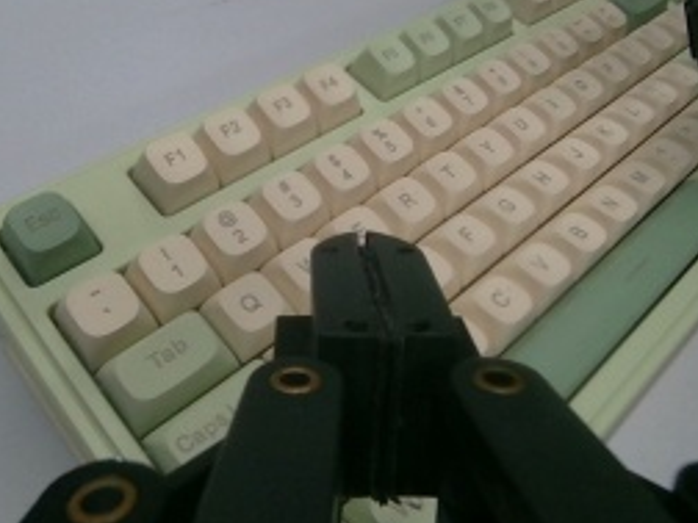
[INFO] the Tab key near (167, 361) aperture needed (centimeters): 1.7
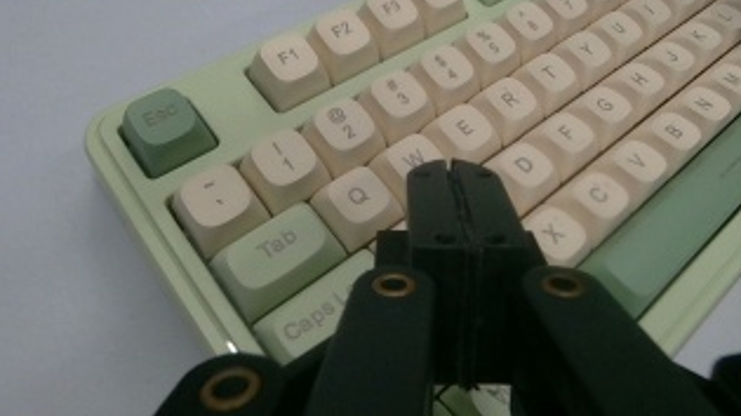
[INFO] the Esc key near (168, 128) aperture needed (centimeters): 1.9
